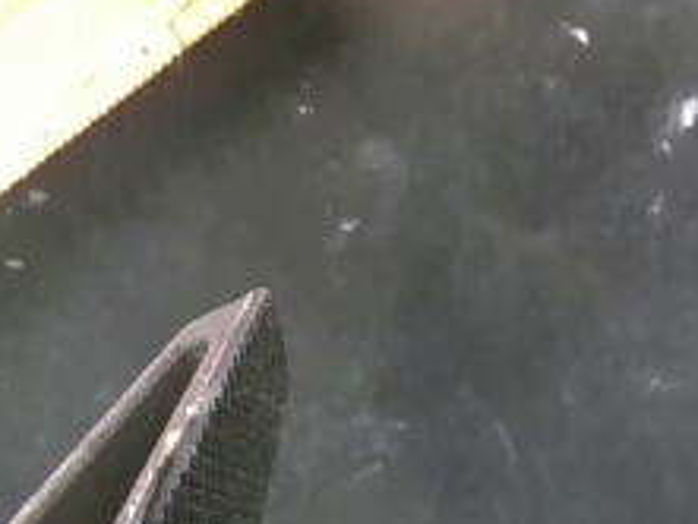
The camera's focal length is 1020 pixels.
From the viewpoint of this shot, is the spot at pixel column 326, row 175 under 40cm away?
=> Yes
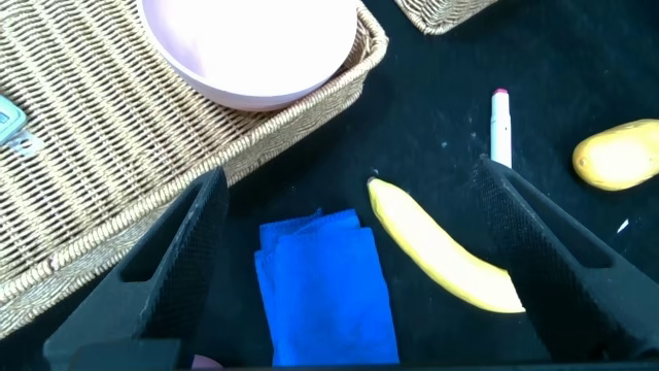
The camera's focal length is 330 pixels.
From the viewpoint of this shot, is the spot at pixel column 64, row 303 under 10cm away?
=> No
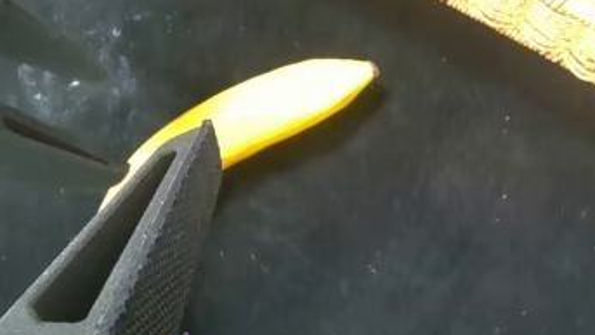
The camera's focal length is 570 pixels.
From the viewpoint of this shot, is the spot at pixel column 481, row 75 under 10cm away?
=> No
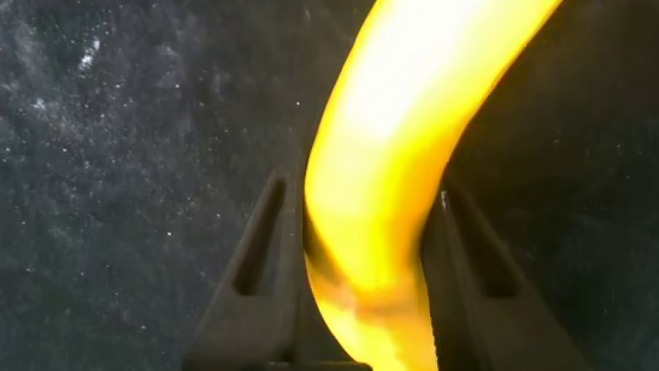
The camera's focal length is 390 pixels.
From the viewpoint of this shot, is the spot at pixel column 265, row 328 under 20cm away?
=> Yes
